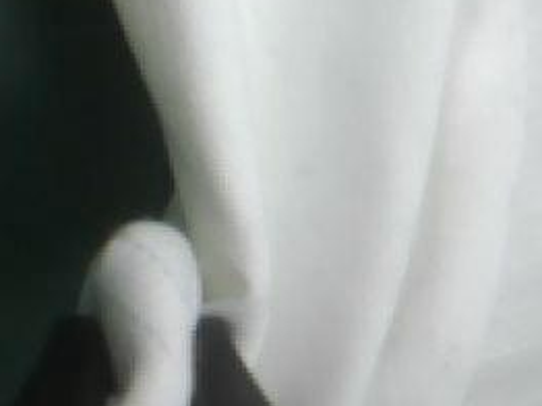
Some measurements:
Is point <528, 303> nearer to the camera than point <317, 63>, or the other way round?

Closer: point <317, 63>

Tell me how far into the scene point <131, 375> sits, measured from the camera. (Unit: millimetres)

Estimated at 99 millimeters.

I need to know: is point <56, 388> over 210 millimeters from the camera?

no

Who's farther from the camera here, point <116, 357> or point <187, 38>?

Point <187, 38> is more distant.

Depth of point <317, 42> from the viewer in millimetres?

Point <317, 42> sits about 142 millimeters away.

